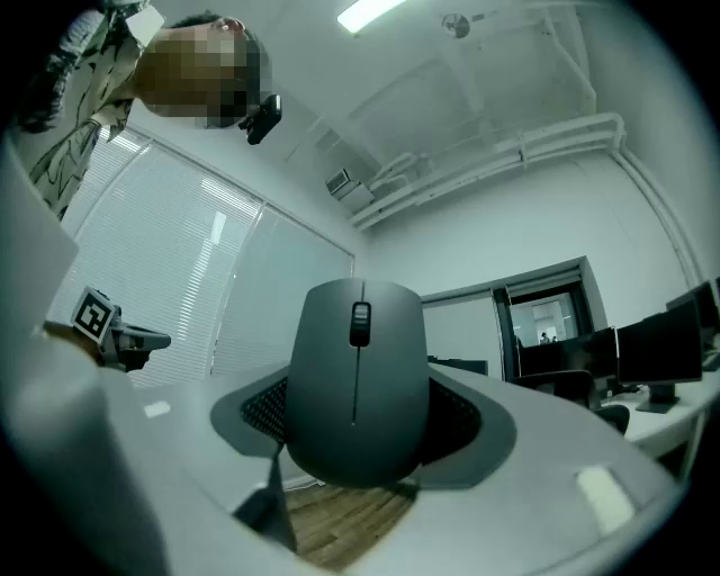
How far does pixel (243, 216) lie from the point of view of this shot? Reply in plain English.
From the lens, pixel (243, 216) is about 1.130 m away.
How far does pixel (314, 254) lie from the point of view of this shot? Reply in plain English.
From the lens, pixel (314, 254) is about 1.615 m away.
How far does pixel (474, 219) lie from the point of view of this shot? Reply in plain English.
From the lens, pixel (474, 219) is about 1.428 m away.
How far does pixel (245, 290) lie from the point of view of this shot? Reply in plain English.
From the lens, pixel (245, 290) is about 1.075 m away.
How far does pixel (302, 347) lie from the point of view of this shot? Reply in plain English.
From the lens, pixel (302, 347) is about 0.088 m away.
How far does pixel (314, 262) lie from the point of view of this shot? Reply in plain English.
From the lens, pixel (314, 262) is about 1.597 m away.
